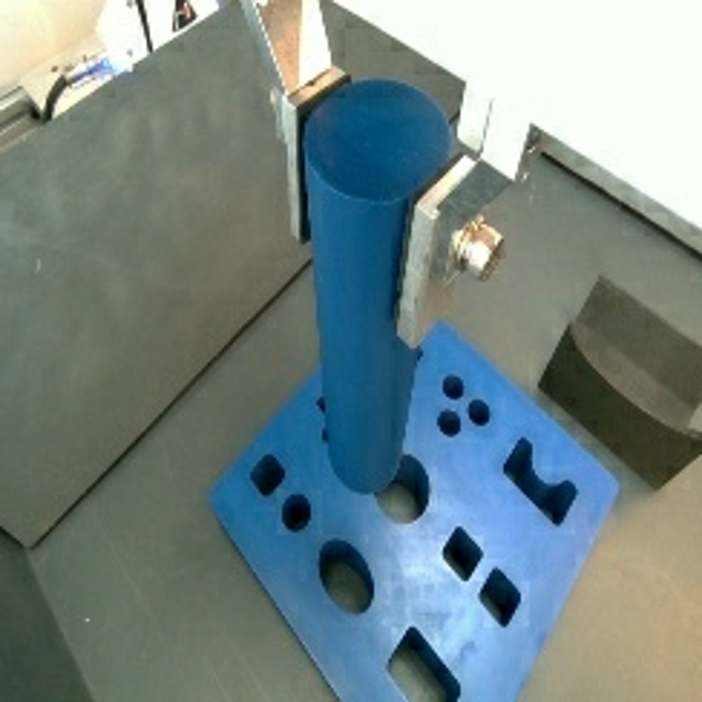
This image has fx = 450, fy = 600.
Compute the norm of the vector from the spot at pixel column 67, row 225 to the spot at pixel column 409, row 240. -> Taking depth into account, the spot at pixel column 67, row 225 and the spot at pixel column 409, row 240 are 13.6 inches apart.
How far off is the spot at pixel column 67, row 225 from whoever took this picture? -> Along the camera's viewing axis, the spot at pixel column 67, row 225 is 14.0 inches out.
Give me the depth of the spot at pixel column 260, row 197. -> From the viewpoint of this photo, the spot at pixel column 260, row 197 is 17.8 inches away.
I want to know how far the spot at pixel column 527, row 277 is from the camera. -> The camera sees the spot at pixel column 527, row 277 at a depth of 19.9 inches.
Which has the larger distance to the camera, the spot at pixel column 409, row 240 or the spot at pixel column 533, row 484? -> Depth comparison of the spot at pixel column 409, row 240 and the spot at pixel column 533, row 484: the farther is the spot at pixel column 533, row 484.
Depth estimate for the spot at pixel column 588, row 617, please. -> The scene depth at the spot at pixel column 588, row 617 is 14.1 inches.
